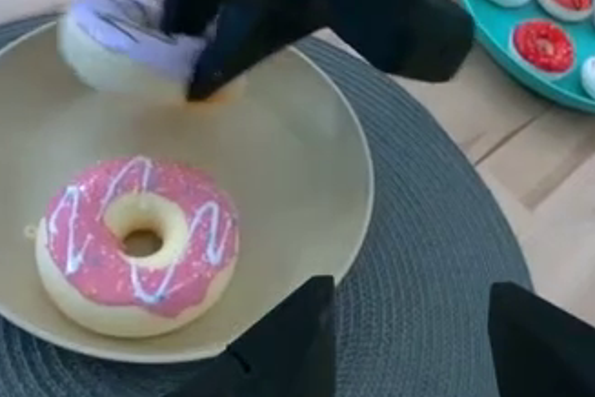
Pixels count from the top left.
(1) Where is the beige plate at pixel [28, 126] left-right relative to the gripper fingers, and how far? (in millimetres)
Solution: My estimate is 169 millimetres left.
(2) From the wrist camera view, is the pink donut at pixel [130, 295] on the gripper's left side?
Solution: yes
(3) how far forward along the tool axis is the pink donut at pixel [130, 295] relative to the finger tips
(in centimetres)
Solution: 11.2 centimetres more.
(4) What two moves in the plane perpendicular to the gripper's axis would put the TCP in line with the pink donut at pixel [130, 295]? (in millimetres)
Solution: You'd move 106 millimetres left and 60 millimetres down.
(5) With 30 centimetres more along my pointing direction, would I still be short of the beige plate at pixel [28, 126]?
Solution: no
